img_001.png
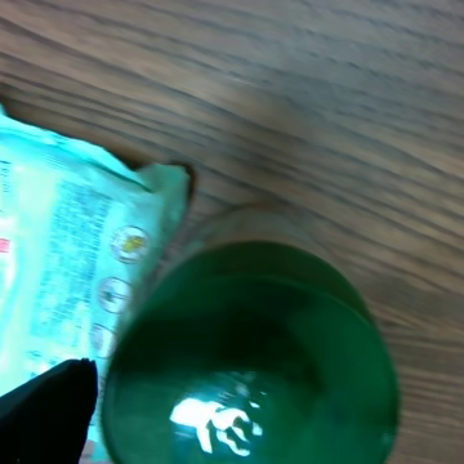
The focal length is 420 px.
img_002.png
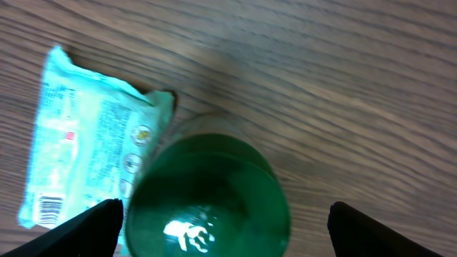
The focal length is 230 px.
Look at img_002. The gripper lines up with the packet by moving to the left.
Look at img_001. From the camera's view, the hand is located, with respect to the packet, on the right.
